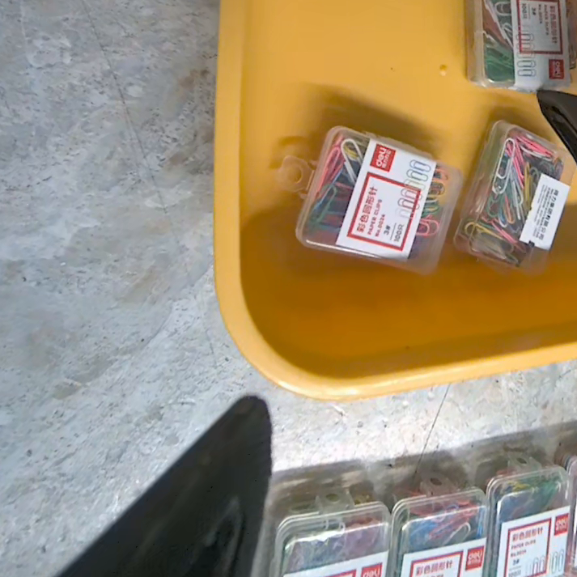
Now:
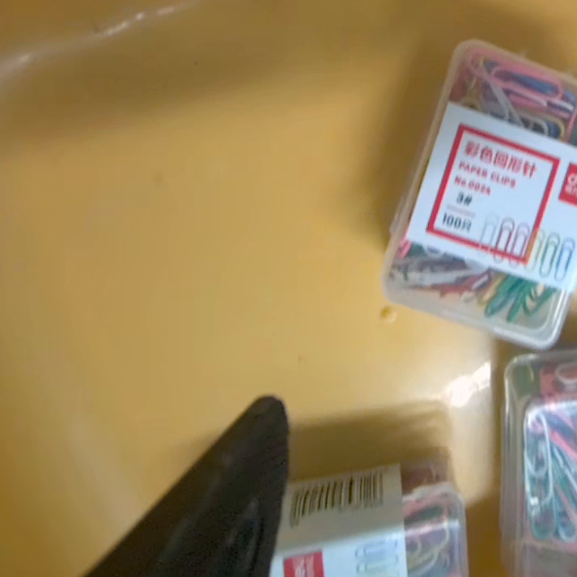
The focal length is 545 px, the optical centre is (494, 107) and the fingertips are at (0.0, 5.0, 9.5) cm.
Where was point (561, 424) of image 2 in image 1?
[520, 153]
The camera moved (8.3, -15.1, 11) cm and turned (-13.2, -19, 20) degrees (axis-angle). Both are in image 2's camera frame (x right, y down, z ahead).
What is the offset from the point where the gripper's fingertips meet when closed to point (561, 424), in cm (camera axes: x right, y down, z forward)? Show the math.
In image 1: (520, 153)
Lens distortion: small
Corrected for the turn = (520, 153) rotated by (13.2, 19, -20) degrees = (702, -20)
Shift in y = -20 - 424 = -444 px
Pixels from centre = -20 - 107 = -127 px
Depth = (focal length * move down - pixels from centre * move ahead) / shift = (545 * (-15.1) - (-127) * 11) / (-444) = (-8229.5 - (-1397)) / (-444) = -6832.5 / (-444) = 15.4 cm
Right of the camera: about 1.9 cm
Down from the camera: about 8.4 cm
From the fingertips = (right, down, depth) - fingertips = (1.9, 8.4, 15.4) - (0.0, 5.0, 9.5) = (1.9, 3.4, 5.9) cm
Would the fingertips close on that exact spot? no
